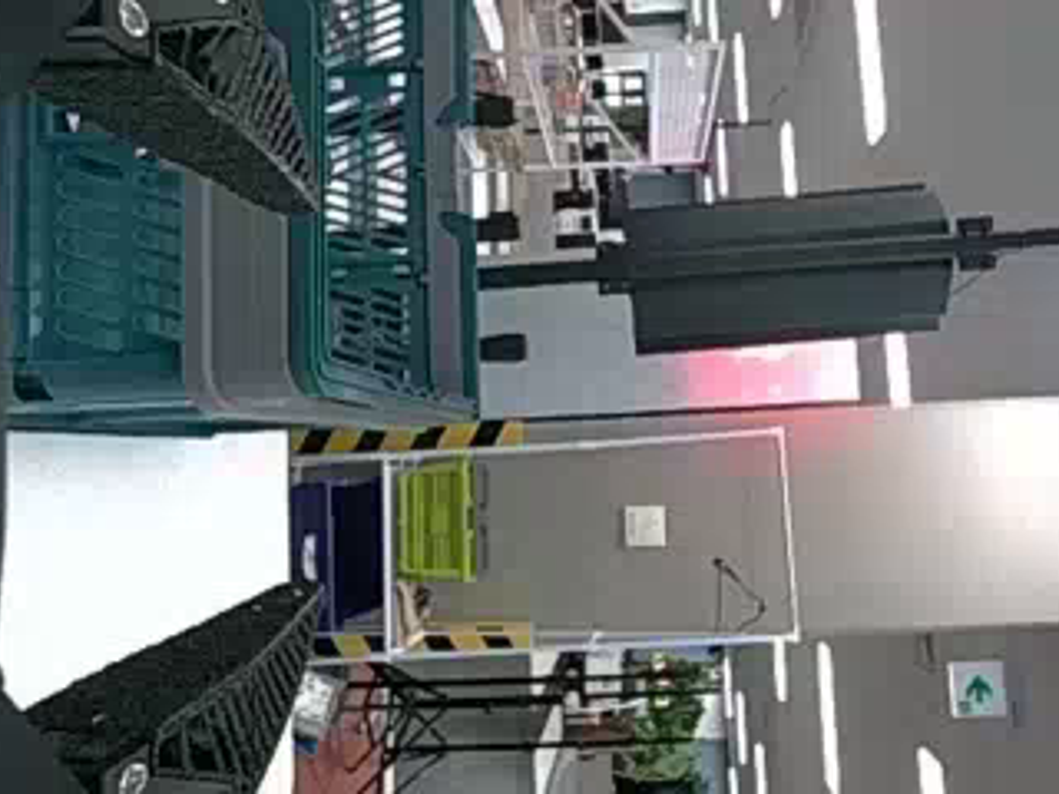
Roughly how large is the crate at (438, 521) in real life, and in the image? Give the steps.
Physical span ≈ 31.5 cm
Edge pixels: (438, 464), (438, 580)
Apparent span = 580 - 464 = 116 px
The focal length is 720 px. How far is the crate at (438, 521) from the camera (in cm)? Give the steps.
Depth = focal length · physical span / apparent span = 720 · 31.5 / 116 = 195.5 cm
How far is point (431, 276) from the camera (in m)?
0.600
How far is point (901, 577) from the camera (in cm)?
215.3
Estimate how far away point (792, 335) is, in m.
1.650
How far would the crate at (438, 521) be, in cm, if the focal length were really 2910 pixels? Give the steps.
Depth = focal length · physical span / apparent span = 2910 · 31.5 / 116 = 790.2 cm
